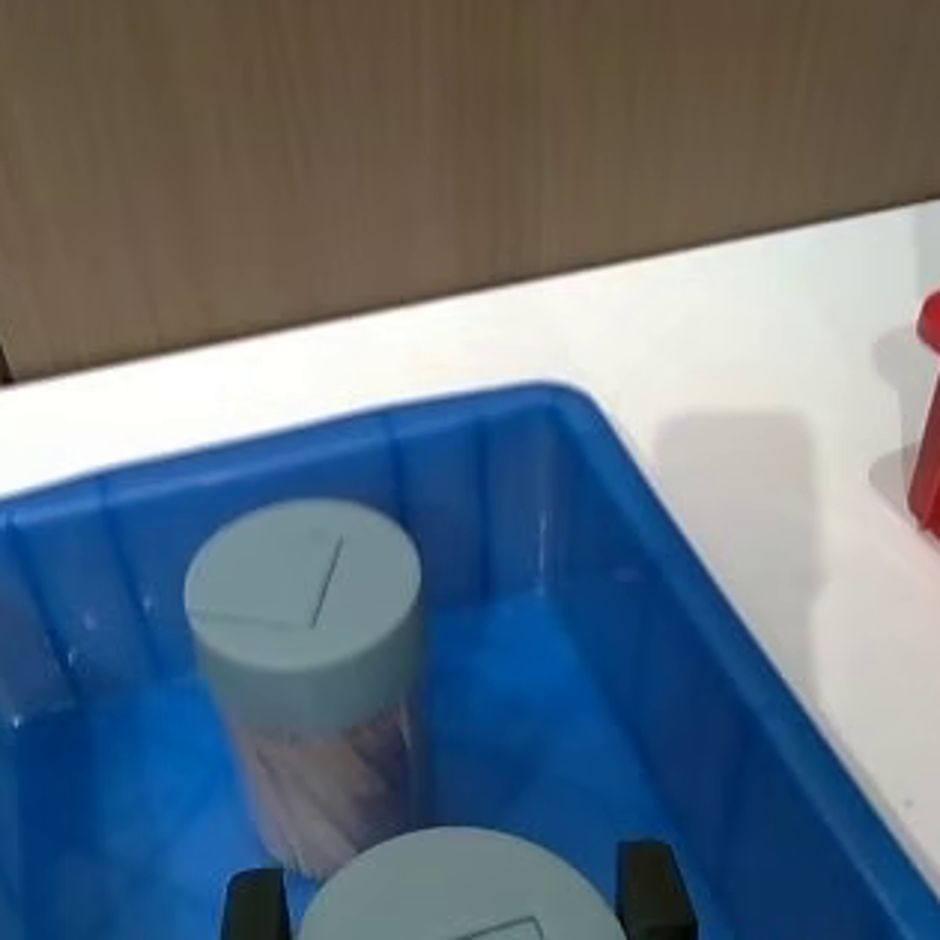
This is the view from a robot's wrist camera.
Quick check: width of the lid at (302,592)? Answer: 4.4 cm
What's the depth of the lid at (302,592) in this frame? Answer: 22.8 cm
